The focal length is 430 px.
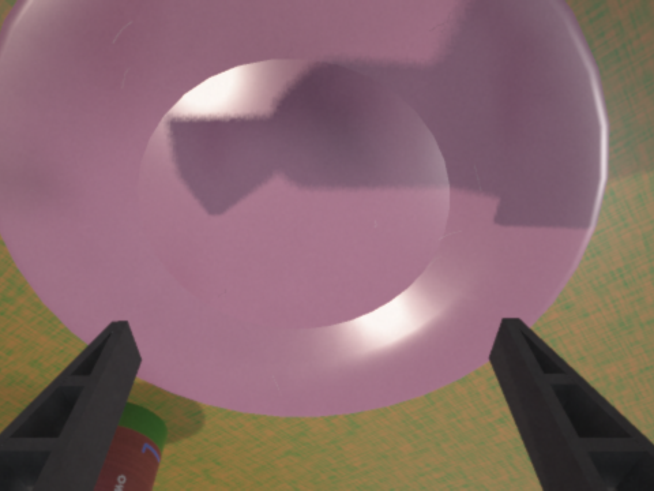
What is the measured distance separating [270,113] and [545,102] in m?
0.087

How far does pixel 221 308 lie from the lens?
0.200m

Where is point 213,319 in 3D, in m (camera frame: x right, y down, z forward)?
(-0.054, 0.035, 0.202)

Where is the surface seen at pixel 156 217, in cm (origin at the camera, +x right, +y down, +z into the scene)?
(-6.9, -1.1, 17.0)

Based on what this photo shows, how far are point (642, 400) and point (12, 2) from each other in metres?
0.341

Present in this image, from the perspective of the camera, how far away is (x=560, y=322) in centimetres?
21.6

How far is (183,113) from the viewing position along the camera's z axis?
14.7 centimetres

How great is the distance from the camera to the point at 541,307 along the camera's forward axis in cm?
18.0

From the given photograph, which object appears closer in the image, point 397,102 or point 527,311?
point 397,102

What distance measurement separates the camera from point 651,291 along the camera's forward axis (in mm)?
206

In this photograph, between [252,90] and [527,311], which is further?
[527,311]

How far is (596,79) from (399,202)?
2.78 inches

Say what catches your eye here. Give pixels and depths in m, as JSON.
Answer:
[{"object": "plate", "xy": [296, 184], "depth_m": 0.164}]

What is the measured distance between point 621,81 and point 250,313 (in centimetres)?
16.7

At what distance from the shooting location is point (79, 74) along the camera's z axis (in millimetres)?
128

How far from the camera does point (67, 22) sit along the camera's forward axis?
0.116 metres

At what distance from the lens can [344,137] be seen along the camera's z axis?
15.4 cm

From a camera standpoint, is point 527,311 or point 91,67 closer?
point 91,67
